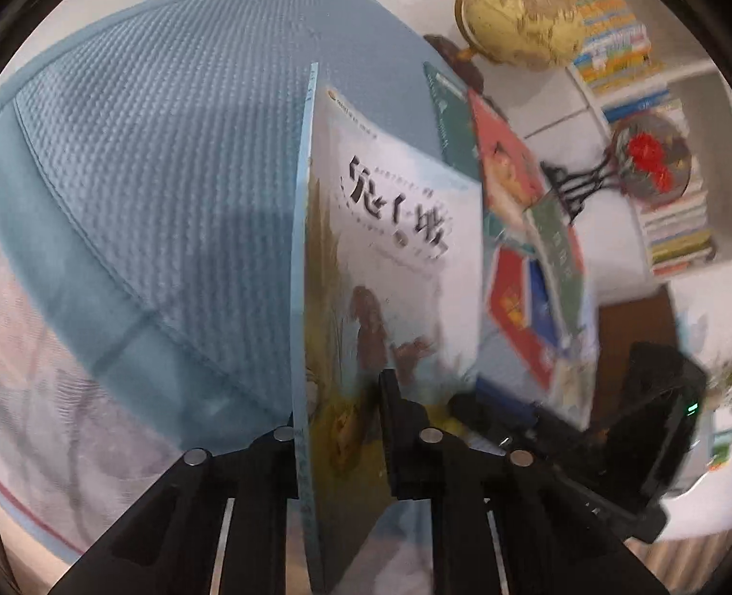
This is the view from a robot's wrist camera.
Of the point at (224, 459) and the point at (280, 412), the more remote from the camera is the point at (280, 412).
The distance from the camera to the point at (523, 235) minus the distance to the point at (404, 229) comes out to 10 centimetres.
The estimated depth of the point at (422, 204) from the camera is 19 centimetres.
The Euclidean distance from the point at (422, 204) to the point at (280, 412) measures 15 centimetres.
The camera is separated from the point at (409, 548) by 14 centimetres.
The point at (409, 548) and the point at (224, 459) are 15 centimetres apart.
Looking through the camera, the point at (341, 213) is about 15 centimetres away.
